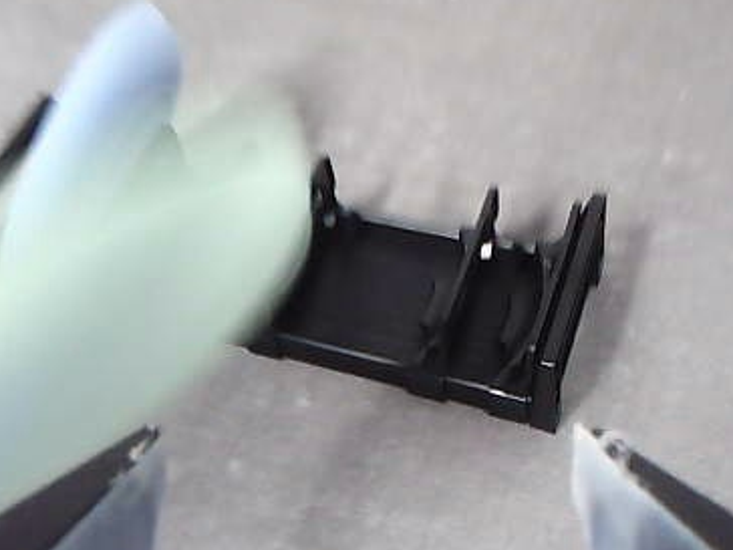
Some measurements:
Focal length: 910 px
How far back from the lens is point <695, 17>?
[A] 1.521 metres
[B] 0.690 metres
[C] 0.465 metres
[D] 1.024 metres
[B] 0.690 metres
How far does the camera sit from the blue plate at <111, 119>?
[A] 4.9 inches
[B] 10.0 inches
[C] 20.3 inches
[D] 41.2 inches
[C] 20.3 inches
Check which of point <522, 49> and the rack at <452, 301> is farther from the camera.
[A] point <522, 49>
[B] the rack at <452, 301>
[A] point <522, 49>
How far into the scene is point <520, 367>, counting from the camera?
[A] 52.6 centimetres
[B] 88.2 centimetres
[A] 52.6 centimetres
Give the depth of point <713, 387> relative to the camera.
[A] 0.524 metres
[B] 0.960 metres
[A] 0.524 metres
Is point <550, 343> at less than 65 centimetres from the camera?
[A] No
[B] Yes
[B] Yes
